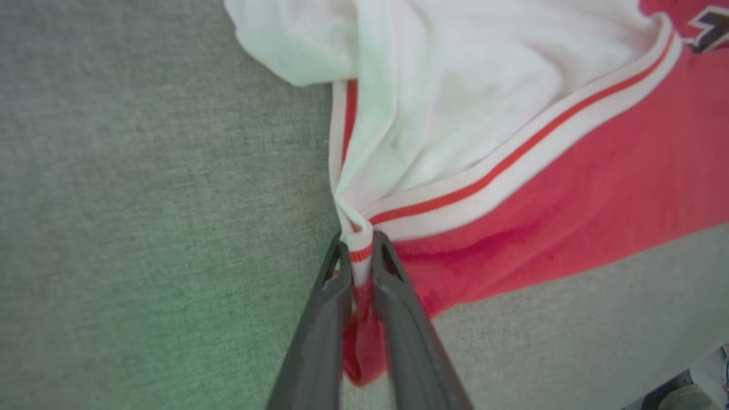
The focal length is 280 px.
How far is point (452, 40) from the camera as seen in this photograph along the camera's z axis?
0.09m

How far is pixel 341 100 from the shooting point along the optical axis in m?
0.09

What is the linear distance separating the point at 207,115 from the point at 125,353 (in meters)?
0.09

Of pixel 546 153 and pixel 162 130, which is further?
pixel 546 153

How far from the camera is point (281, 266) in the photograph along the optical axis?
102 mm

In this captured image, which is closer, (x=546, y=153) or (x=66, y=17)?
(x=66, y=17)

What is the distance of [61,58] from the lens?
8.5cm

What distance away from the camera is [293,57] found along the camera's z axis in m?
0.09

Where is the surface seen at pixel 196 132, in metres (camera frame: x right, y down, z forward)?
(-0.056, -0.020, 0.093)

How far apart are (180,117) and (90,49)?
3.5cm

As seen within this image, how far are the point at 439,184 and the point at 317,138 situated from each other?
0.05 m

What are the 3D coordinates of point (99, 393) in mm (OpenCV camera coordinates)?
(-99, 76, 97)

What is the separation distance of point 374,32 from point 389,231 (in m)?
0.07

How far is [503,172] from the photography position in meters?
0.11

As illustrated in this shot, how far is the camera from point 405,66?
0.302ft

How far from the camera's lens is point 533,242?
125mm

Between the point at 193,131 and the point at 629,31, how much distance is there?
0.18m

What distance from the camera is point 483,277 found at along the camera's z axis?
0.375 feet

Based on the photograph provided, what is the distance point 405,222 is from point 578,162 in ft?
0.29

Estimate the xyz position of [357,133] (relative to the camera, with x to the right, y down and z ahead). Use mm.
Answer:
(-2, -19, 93)
